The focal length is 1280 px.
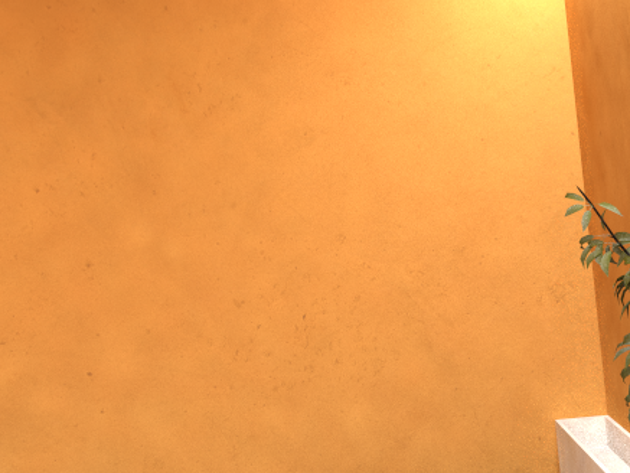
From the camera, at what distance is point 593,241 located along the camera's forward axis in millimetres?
3404

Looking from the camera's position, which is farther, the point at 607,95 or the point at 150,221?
the point at 150,221

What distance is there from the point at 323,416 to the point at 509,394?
0.89 meters

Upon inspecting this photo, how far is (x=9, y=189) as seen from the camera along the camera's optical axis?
6.16 m

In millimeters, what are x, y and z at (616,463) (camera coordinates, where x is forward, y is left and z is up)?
(5818, -1341, -1007)

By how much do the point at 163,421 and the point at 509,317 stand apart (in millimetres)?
1733

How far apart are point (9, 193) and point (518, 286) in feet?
8.17

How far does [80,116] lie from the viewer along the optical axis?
6.14 meters

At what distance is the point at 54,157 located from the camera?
20.2 ft

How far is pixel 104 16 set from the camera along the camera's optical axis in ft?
20.1

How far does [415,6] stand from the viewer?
20.0 feet

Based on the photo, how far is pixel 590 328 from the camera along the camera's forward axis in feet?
20.2

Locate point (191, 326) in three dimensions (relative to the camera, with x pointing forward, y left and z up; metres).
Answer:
(6.18, 0.60, -0.43)

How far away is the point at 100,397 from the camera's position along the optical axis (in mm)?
6202

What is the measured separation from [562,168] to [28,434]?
9.44 feet

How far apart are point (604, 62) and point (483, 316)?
1.41 m

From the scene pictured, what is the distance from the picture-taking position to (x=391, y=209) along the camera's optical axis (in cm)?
615

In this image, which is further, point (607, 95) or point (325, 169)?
point (325, 169)

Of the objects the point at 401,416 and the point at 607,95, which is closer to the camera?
the point at 607,95

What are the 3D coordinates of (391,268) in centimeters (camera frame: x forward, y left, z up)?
(616, -36, -15)

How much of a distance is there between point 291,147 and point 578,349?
5.48 ft
